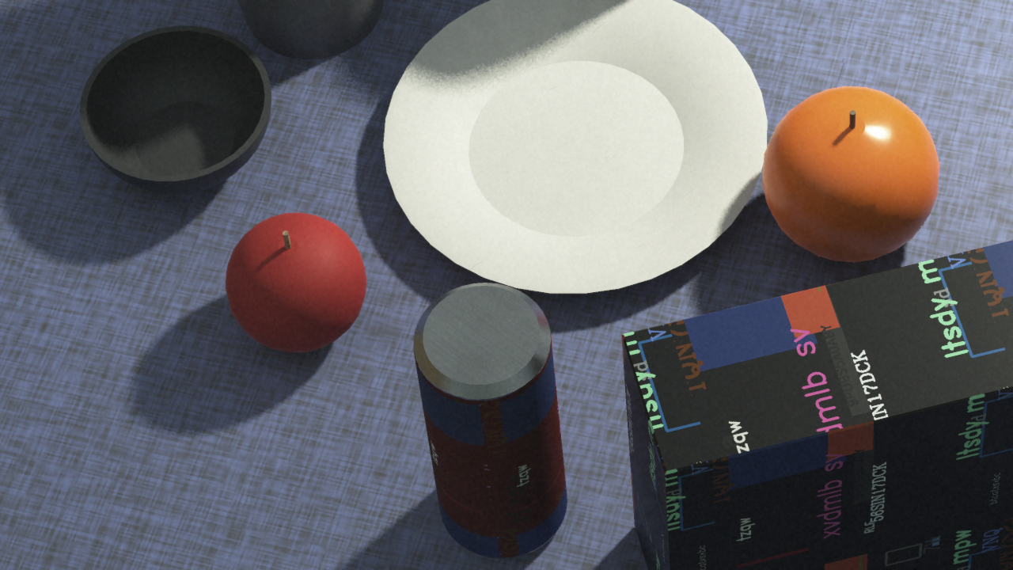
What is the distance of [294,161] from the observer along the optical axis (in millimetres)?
1525

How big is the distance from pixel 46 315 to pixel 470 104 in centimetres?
21.1

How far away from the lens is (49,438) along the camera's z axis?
1453 millimetres

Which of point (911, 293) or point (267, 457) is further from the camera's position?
point (267, 457)

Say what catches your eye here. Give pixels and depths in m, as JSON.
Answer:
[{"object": "plate", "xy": [574, 141], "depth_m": 1.516}]

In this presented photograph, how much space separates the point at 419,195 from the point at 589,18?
0.399ft

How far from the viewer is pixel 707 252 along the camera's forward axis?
1.483m

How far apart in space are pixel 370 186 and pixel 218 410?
130 millimetres

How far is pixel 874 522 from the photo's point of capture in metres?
1.323

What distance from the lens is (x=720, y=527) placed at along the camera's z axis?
1.297 meters

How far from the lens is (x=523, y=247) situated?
1479mm

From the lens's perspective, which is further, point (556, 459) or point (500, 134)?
point (500, 134)

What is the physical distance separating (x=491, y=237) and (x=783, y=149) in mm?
135

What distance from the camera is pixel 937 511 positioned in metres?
1.328

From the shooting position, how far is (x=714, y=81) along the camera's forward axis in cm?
151.9

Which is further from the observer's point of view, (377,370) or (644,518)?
(377,370)

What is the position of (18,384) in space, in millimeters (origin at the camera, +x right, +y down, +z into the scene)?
(-210, 43, 1469)

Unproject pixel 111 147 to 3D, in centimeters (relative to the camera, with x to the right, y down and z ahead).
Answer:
(-17.6, -6.1, 151.9)
